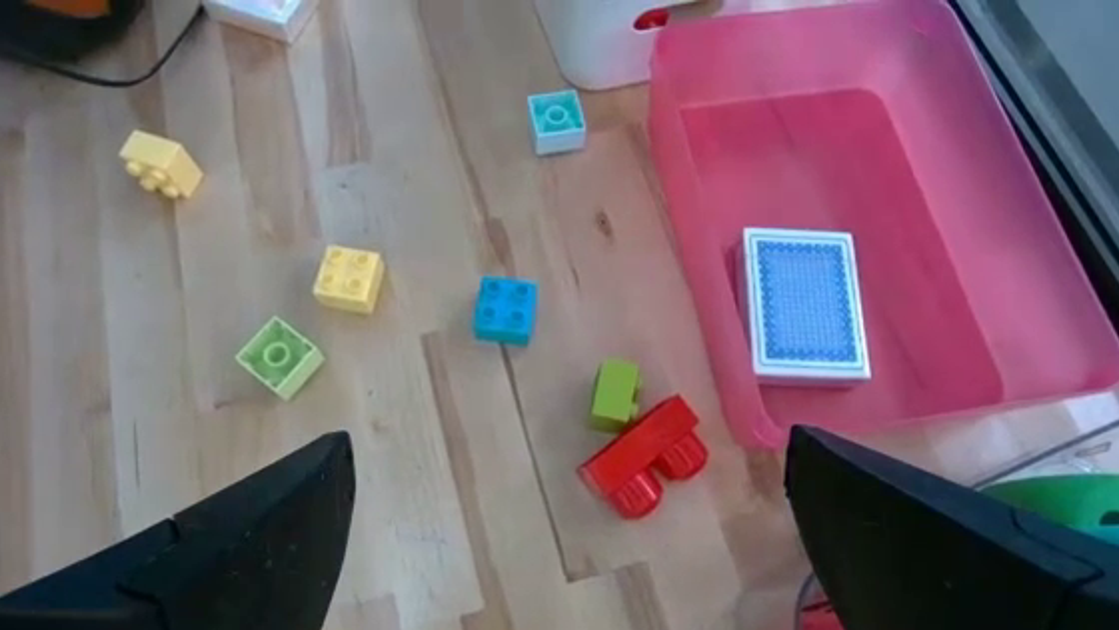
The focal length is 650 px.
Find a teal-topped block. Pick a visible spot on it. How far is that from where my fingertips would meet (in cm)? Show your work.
Where the fingertips would meet: pixel (588, 465), depth ≈ 10.9 cm
Teal-topped block: pixel (556, 111), depth ≈ 41.1 cm
Ahead = object depth - fingertip depth = 41.1 - 10.9 = 30.2 cm
Right of the fingertips ≈ 0.9 cm
Down from the fingertips ≈ -17.2 cm
Straight-line distance = sqrt(ahead^2 + right^2 + down^2) = sqrt(30.2^2 + 0.9^2 + (-17.2)^2) = 34.8 cm
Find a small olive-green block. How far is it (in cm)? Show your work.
Location: (280, 359)
Edge pixels: (256, 335), (307, 380)
Size in the image = sqrt((307 - 256)^2 + (380 - 335)^2) = 68 px
Actual size ≈ 3.7 cm
Depth = focal length * actual size / size in the image = 650 * 3.7 / 68 = 35.4 cm
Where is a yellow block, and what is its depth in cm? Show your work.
Location: (160, 167)
Edge pixels: (152, 190), (169, 140)
Size in the image = sqrt((169 - 152)^2 + (190 - 140)^2) = 53 px
Actual size ≈ 3.2 cm
Depth = focal length * actual size / size in the image = 650 * 3.2 / 53 = 39.2 cm
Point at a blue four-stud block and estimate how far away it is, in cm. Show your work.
Location: (508, 293)
Edge pixels: (501, 341), (509, 279)
Size in the image = sqrt((509 - 501)^2 + (341 - 279)^2) = 63 px
Actual size ≈ 3.5 cm
Depth = focal length * actual size / size in the image = 650 * 3.5 / 63 = 36.1 cm
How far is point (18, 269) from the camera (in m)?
0.391
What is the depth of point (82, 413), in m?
0.363
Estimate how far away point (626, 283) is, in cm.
39.5
